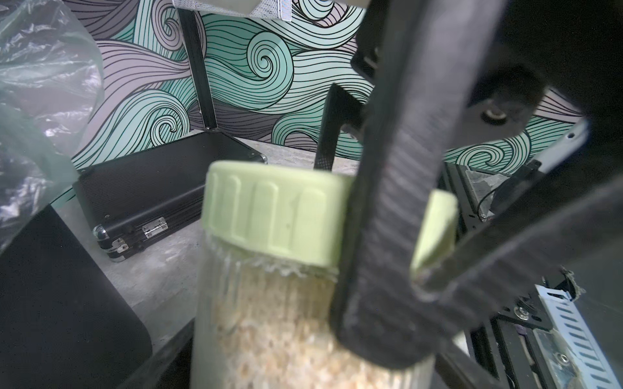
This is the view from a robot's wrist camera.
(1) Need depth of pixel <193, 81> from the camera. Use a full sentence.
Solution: Looking through the camera, pixel <193, 81> is about 67.0 cm away.
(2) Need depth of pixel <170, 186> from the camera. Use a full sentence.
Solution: Looking through the camera, pixel <170, 186> is about 37.7 cm away.
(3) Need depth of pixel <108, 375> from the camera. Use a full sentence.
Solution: Looking through the camera, pixel <108, 375> is about 15.9 cm away.
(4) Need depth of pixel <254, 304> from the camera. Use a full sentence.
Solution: Looking through the camera, pixel <254, 304> is about 5.2 cm away.
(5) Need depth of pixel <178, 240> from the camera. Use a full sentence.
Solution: Looking through the camera, pixel <178, 240> is about 36.7 cm away.
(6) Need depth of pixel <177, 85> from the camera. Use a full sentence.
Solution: Looking through the camera, pixel <177, 85> is about 62.4 cm away.
